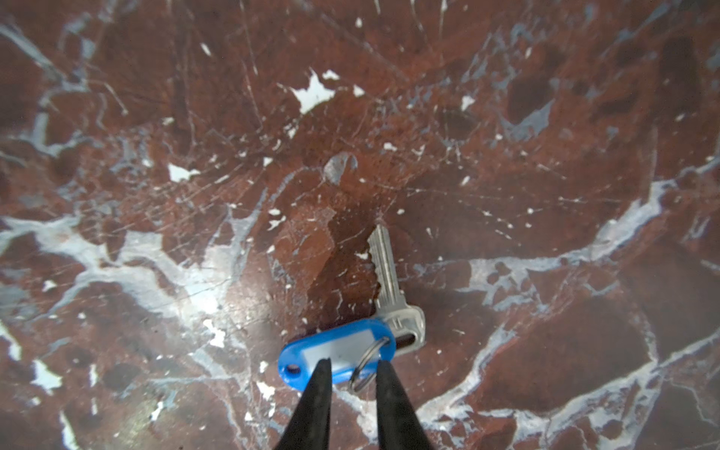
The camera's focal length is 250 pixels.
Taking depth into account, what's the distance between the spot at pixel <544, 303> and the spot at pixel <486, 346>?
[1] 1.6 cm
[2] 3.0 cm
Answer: 2
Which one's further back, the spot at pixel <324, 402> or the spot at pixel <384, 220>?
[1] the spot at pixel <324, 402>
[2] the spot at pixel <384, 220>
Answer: 2
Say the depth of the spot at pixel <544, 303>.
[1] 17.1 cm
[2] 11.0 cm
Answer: 2
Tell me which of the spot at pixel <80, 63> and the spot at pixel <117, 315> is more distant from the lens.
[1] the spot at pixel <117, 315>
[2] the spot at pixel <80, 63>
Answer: 1
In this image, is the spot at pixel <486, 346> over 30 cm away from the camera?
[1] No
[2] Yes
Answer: 1
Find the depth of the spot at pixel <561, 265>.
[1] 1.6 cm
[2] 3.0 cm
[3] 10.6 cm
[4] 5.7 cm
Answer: 3
